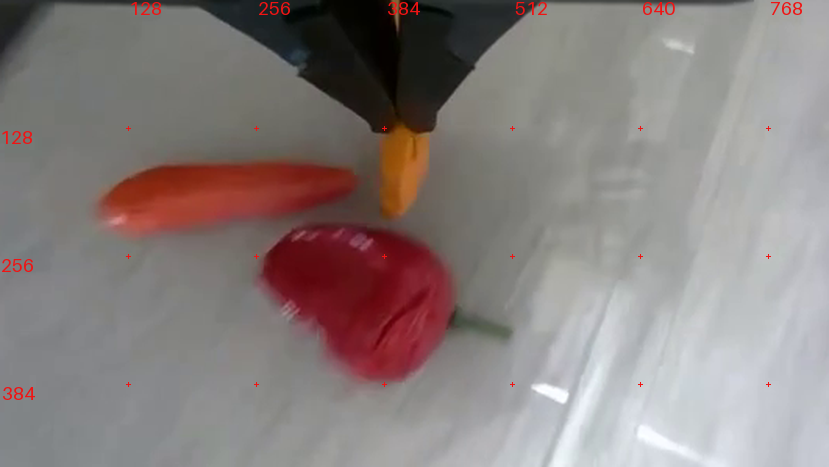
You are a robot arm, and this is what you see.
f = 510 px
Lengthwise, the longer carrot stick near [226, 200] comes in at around 56 mm.
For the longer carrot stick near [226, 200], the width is 13 mm.
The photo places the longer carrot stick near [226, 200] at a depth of 110 mm.
